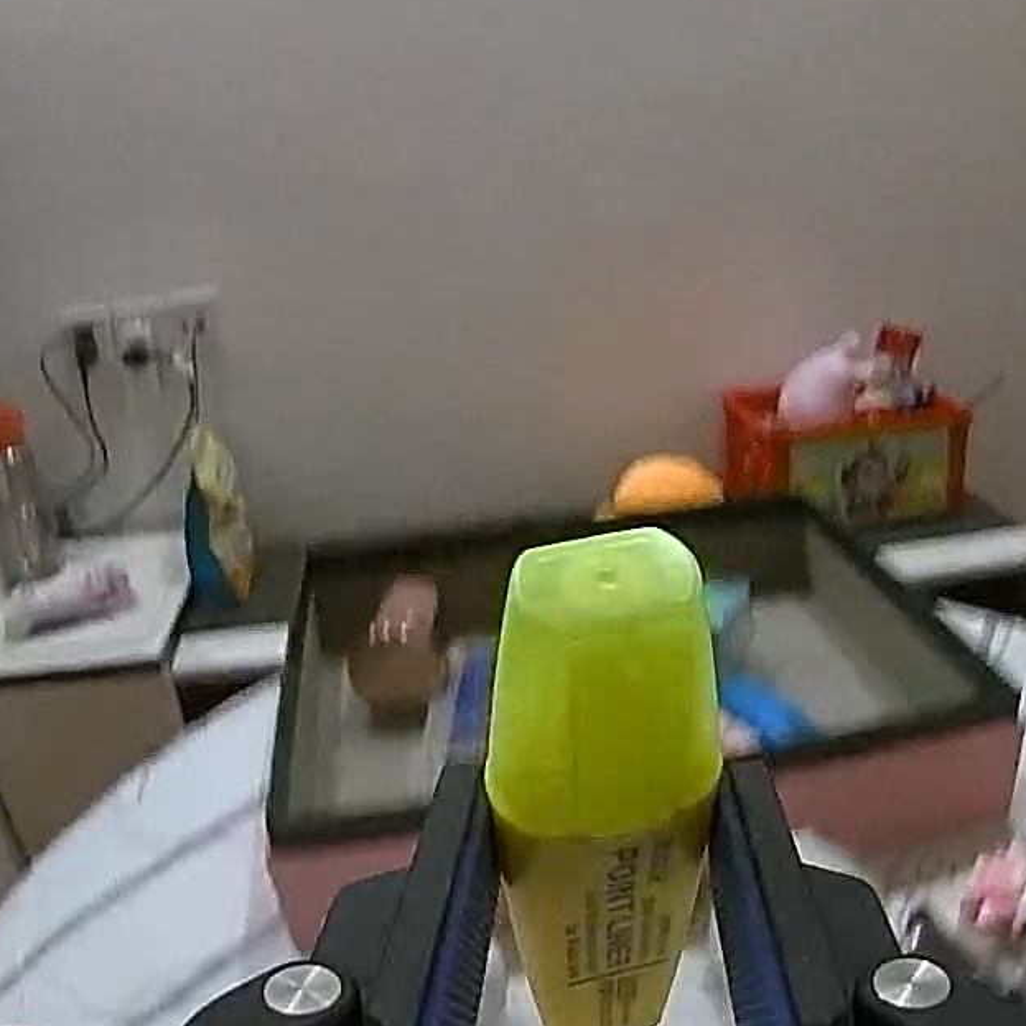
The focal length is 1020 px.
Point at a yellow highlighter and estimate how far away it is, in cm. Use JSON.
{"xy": [603, 700], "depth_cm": 10.5}
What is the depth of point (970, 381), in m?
1.627
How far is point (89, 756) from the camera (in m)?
1.158
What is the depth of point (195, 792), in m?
0.421
